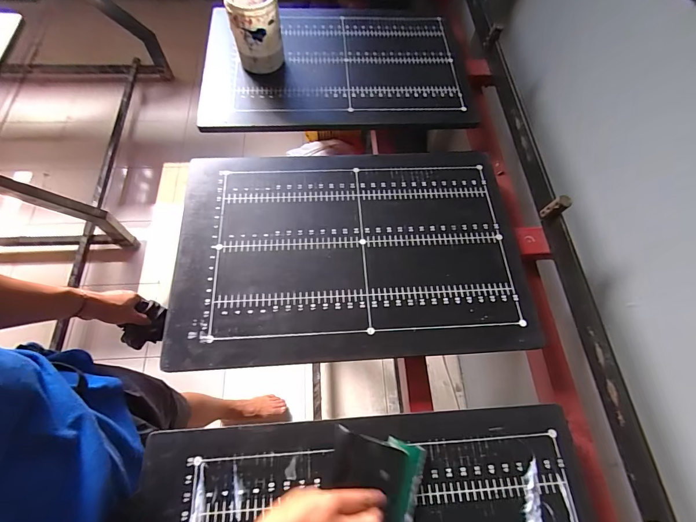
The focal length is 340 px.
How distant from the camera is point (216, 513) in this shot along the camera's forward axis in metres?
0.440

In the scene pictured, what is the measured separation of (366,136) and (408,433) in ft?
4.404

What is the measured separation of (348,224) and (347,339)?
0.682ft

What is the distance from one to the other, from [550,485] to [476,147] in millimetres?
662

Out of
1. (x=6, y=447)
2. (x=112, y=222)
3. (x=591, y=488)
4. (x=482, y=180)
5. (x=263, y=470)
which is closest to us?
(x=6, y=447)

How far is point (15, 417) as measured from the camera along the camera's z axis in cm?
29.8

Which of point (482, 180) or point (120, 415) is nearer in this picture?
point (120, 415)

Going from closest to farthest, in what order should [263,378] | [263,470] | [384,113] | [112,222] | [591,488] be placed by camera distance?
1. [263,470]
2. [591,488]
3. [384,113]
4. [263,378]
5. [112,222]

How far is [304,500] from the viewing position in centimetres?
37.9

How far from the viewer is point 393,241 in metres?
0.615

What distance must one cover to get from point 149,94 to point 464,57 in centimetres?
208.9

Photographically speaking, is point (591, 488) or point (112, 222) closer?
point (591, 488)

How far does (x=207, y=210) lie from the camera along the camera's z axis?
0.630 m

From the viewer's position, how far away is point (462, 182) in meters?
0.679

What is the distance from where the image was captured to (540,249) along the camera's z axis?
25.55 inches

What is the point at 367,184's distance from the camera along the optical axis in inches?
25.98

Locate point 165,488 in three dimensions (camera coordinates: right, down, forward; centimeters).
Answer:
(-24.0, 30.0, 44.9)

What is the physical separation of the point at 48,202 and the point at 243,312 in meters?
1.199

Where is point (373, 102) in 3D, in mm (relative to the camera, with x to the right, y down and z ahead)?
(57, -359, 771)

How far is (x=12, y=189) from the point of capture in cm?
117.6

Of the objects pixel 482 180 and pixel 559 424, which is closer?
pixel 559 424

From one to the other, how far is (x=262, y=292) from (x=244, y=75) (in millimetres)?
545

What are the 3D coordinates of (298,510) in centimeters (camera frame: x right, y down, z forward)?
(-5.4, 27.0, 36.9)
